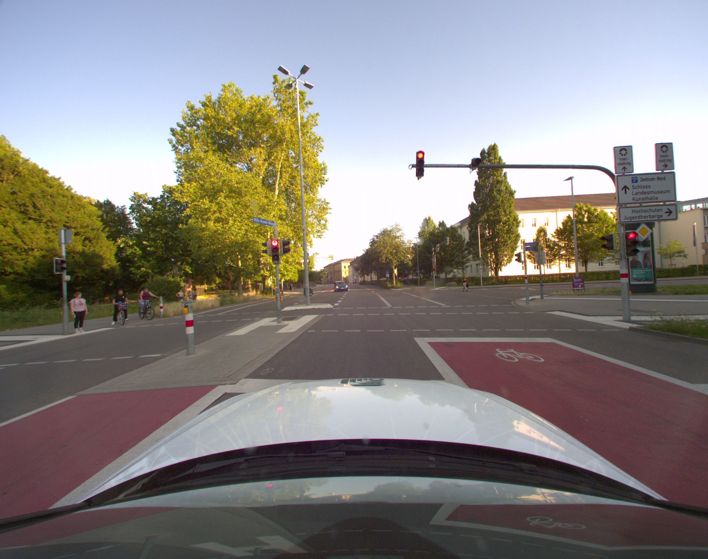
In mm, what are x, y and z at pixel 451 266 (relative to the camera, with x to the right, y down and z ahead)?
(15463, -1837, 44399)

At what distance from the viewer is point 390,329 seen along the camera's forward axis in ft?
27.1

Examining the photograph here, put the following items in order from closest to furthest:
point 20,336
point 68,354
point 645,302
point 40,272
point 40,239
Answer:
point 68,354, point 20,336, point 645,302, point 40,239, point 40,272

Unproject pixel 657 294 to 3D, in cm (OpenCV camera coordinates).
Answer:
(1749, 99, 1552)

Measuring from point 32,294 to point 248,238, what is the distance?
20.5 meters

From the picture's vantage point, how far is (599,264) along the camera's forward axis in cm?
5126

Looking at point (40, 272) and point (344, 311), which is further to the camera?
point (40, 272)

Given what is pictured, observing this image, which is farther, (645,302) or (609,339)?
(645,302)

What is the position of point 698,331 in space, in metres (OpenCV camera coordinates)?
(8.29, 1.28, 6.46)

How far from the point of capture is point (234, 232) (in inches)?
949

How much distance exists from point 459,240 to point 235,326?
42.1 metres

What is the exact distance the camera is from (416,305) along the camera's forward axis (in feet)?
52.7

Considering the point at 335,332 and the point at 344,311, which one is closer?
the point at 335,332

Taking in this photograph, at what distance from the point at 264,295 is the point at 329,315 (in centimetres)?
2757

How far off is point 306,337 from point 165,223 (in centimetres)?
4715

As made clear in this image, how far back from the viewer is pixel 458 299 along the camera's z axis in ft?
63.1

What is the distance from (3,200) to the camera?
25.3 metres

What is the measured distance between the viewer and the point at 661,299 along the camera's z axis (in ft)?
43.3

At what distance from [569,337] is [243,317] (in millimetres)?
12975

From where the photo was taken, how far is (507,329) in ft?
25.8

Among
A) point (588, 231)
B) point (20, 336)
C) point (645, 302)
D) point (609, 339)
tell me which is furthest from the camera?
point (588, 231)

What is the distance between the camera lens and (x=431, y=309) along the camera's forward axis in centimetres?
1348

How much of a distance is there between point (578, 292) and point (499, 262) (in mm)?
21870
